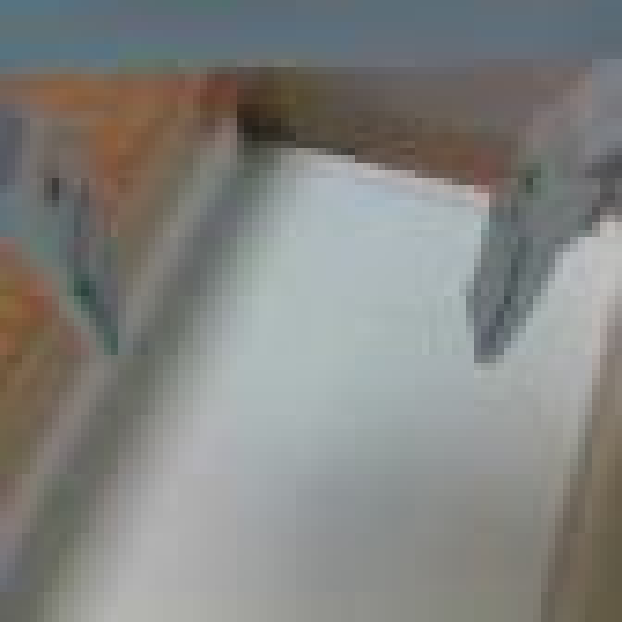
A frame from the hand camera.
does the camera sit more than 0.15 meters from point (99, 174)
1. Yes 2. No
1
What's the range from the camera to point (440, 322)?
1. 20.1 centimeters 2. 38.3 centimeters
2
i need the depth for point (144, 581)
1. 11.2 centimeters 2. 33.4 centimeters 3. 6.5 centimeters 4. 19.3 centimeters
2
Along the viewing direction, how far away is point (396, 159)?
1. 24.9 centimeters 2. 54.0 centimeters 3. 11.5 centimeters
2
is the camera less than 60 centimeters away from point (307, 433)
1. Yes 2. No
1
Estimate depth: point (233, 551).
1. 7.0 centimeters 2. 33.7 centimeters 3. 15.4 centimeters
2
